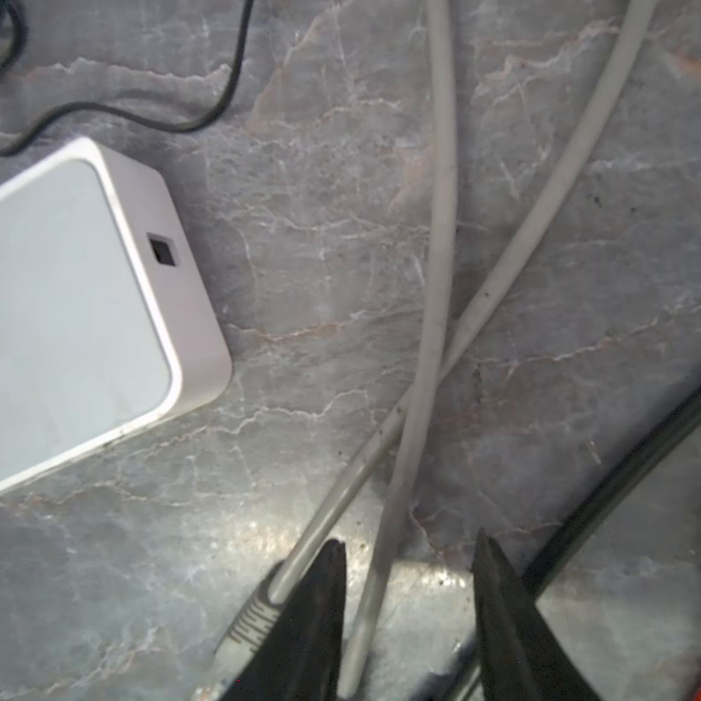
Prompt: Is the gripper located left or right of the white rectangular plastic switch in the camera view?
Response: right

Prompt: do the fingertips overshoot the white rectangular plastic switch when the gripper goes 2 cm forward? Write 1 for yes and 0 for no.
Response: 0

